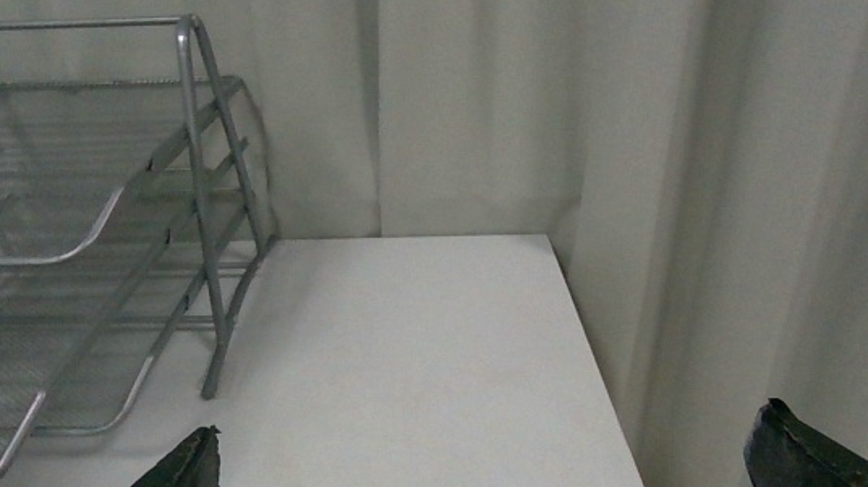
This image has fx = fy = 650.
Find the left/right offset of the rack located at x=195, y=133 relative to the tips of the gripper. [centimetres] Use a full sentence.

Relative to the jaws, the side-to-side position of the rack located at x=195, y=133 is 16.8 centimeters to the left.

